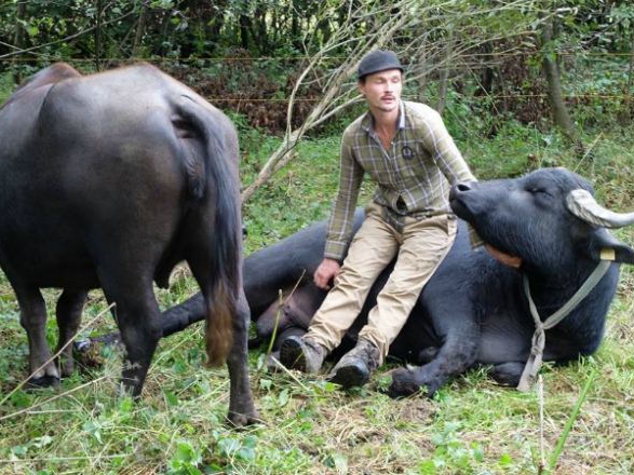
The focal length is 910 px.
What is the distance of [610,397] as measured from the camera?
491 cm

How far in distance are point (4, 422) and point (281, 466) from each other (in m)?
1.40

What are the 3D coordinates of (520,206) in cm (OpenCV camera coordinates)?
(118, -18, 529)

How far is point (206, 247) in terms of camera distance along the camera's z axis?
4.23 m

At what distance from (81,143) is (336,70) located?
4319mm

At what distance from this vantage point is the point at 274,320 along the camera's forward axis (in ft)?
19.2

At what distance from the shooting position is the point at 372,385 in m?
5.19

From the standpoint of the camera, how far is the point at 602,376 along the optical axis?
5.10m

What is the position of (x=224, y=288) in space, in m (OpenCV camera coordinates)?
(-0.42, 0.23, 4.15)

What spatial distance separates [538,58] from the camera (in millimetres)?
10758

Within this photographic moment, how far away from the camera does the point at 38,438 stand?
395cm

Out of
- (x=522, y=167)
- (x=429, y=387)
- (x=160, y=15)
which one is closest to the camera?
(x=429, y=387)

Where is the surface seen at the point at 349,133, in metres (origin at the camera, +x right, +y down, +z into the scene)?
(0.21, -0.66, 5.80)

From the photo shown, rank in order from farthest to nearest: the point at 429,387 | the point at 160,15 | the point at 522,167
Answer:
the point at 160,15
the point at 522,167
the point at 429,387

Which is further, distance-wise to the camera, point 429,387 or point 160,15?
point 160,15

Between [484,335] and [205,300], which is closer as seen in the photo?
[205,300]

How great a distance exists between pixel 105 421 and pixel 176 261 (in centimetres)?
88

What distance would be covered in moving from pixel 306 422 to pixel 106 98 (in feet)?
5.94

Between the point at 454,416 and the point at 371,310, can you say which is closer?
the point at 454,416

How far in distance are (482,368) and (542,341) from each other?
0.39 m

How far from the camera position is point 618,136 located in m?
10.6

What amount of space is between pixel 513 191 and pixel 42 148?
2.70 m

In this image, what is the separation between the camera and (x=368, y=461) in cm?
411
